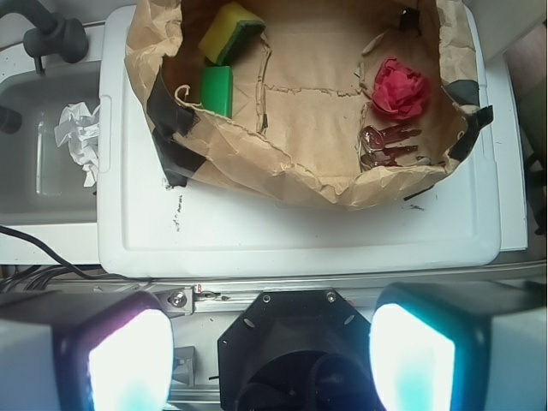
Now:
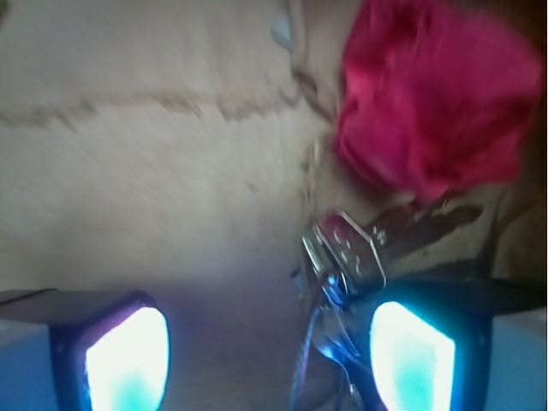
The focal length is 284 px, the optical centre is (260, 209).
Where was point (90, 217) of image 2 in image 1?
[297, 120]
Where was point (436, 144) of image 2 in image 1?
[391, 97]
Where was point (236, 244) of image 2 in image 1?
[339, 133]
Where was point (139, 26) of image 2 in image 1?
[315, 69]
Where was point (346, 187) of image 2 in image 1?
[374, 119]
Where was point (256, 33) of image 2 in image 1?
[349, 73]
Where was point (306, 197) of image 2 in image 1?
[361, 121]
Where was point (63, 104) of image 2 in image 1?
[292, 89]
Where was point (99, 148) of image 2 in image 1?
[301, 102]
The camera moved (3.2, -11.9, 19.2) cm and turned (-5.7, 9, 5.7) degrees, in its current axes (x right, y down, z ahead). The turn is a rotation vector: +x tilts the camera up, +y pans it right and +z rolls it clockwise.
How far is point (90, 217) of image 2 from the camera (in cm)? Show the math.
Match in image 1: (297, 120)
Lens distortion: small
Corrected for the turn = (297, 120) rotated by (5.7, -9, -5.7) degrees = (242, 87)
Shift in x = 242 − 90 = 152 px
Pixels from centre = 242 − 260 = -18 px
Depth = (focal length × move right − pixels from centre × move ahead) / shift = (284 × 3.2 − (-18) × 19.2) / 152 = (908.8 − (-345.6)) / 152 = 1254.4 / 152 = 8.3 cm
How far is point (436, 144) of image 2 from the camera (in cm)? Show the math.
Match in image 1: (391, 97)
Lens distortion: too large to triangulate
Depth ≈ 5.2 cm
